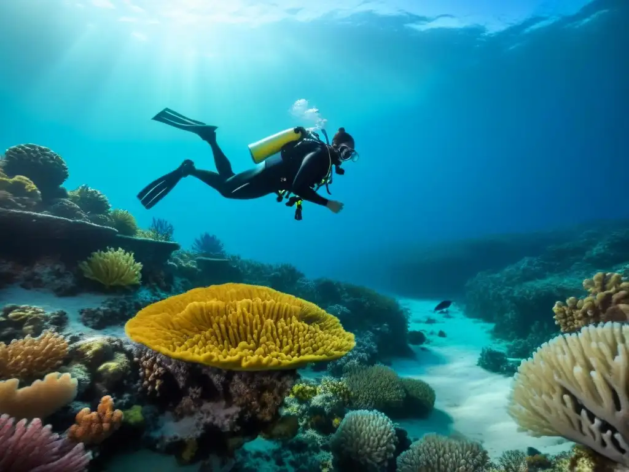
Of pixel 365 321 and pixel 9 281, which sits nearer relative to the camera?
pixel 9 281

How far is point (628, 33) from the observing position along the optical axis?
33.1m

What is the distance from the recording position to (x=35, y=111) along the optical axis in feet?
155

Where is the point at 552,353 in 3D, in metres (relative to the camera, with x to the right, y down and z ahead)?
(1.94, 0.96, 2.51)

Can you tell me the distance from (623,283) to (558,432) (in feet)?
10.5

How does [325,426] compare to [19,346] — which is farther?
[325,426]

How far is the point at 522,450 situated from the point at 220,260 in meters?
8.58

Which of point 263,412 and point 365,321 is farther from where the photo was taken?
point 365,321

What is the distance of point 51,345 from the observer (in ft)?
10.8

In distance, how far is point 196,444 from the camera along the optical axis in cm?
293

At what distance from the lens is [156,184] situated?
682cm

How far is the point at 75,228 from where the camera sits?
579cm

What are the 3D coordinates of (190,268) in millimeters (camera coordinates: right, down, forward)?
(-3642, 962, 9008)

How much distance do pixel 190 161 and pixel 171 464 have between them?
5813 mm

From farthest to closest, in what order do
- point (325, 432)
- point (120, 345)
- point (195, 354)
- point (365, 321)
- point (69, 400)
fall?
point (365, 321), point (325, 432), point (120, 345), point (69, 400), point (195, 354)

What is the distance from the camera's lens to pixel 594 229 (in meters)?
25.0

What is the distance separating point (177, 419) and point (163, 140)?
88055 mm

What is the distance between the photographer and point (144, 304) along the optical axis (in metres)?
5.68

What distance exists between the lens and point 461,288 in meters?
24.0

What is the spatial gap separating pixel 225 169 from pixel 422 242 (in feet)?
113

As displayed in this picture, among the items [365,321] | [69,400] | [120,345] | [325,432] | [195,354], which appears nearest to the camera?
[195,354]

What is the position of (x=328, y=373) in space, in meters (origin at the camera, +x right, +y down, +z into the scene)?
(0.37, 3.72, 8.34)

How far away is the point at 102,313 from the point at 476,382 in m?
9.07
